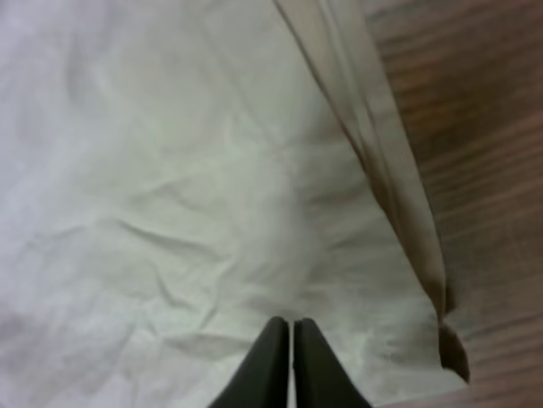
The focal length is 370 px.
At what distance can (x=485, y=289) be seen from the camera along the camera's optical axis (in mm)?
153

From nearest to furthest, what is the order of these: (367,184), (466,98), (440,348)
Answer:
(466,98)
(367,184)
(440,348)

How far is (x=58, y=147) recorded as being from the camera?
6.99 inches

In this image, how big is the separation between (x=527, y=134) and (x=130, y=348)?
0.219 meters

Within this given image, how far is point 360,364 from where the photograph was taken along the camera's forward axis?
0.181 m

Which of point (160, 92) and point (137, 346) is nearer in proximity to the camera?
point (160, 92)

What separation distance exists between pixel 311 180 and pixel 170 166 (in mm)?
64

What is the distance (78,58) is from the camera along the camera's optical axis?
6.32 inches

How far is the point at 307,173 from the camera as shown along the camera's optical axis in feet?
0.502

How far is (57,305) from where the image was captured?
0.209m

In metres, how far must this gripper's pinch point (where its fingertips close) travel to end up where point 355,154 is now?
0.080

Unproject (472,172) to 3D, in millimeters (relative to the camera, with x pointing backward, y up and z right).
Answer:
(-137, 12, 77)

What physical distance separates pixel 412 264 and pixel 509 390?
0.082m

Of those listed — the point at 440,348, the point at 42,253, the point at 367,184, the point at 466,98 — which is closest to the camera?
the point at 466,98

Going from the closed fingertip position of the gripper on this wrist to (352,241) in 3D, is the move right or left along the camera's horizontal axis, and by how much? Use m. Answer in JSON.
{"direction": "right", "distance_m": 0.031}

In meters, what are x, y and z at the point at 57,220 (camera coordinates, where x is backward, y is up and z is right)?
(-0.190, -0.008, -0.108)

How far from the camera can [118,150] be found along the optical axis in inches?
6.72

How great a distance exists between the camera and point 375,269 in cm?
16.2

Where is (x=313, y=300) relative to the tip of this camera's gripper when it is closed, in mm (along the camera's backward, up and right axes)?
(-80, -12, 16)

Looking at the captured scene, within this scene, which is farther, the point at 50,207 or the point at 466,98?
the point at 50,207

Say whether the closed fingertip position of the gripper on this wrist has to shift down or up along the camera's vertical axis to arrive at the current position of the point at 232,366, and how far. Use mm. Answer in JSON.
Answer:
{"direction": "down", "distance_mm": 54}

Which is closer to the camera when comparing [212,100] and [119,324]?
[212,100]

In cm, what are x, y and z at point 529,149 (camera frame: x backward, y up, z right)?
(-12.9, 2.0, 9.5)

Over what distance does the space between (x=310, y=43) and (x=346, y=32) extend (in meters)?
0.014

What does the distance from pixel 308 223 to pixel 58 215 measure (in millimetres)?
126

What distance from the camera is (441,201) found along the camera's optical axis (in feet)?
0.472

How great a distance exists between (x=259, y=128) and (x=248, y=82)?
0.73 inches
